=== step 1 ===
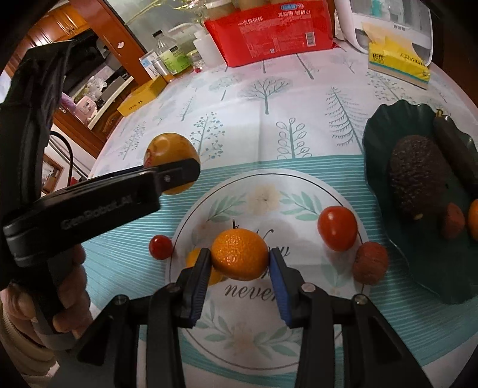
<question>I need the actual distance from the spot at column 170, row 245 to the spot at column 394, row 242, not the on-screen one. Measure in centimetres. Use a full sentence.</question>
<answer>The Euclidean distance from the spot at column 170, row 245 to the spot at column 394, row 242 measures 21 centimetres.</answer>
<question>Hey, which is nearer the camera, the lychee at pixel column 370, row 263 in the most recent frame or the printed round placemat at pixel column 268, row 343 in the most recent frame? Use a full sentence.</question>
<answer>Of the printed round placemat at pixel column 268, row 343 in the most recent frame and the lychee at pixel column 370, row 263 in the most recent frame, the one nearer the lens is the lychee.</answer>
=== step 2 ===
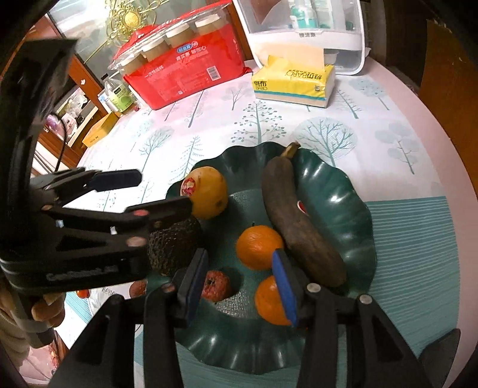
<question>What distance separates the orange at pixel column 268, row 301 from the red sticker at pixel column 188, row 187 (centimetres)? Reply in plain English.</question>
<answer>Straight-line distance, the orange at pixel column 268, row 301 to the red sticker at pixel column 188, row 187: 13 centimetres.</answer>
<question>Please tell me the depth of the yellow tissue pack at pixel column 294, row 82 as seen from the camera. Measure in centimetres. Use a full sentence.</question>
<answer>From where the picture was taken, the yellow tissue pack at pixel column 294, row 82 is about 23 centimetres away.</answer>
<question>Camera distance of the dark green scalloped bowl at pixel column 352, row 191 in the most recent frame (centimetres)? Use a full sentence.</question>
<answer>The depth at the dark green scalloped bowl at pixel column 352, row 191 in the most recent frame is 15 centimetres.</answer>
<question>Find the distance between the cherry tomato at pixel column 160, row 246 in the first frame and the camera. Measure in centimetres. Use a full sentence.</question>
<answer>The cherry tomato at pixel column 160, row 246 in the first frame sits 18 centimetres from the camera.</answer>
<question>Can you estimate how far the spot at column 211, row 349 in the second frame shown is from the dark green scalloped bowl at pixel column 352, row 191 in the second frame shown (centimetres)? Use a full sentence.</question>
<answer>Measured in 3D, the distance from the dark green scalloped bowl at pixel column 352, row 191 in the second frame shown to the spot at column 211, row 349 in the second frame shown is 20 centimetres.</answer>
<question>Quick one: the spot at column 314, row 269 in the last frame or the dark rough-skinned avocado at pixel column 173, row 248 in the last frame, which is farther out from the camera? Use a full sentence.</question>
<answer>When the dark rough-skinned avocado at pixel column 173, row 248 in the last frame and the spot at column 314, row 269 in the last frame are compared by camera distance, the farther is the dark rough-skinned avocado at pixel column 173, row 248 in the last frame.</answer>
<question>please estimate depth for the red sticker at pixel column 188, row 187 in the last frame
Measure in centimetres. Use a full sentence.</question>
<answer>Seen from the camera, the red sticker at pixel column 188, row 187 in the last frame lies at a depth of 17 centimetres.</answer>
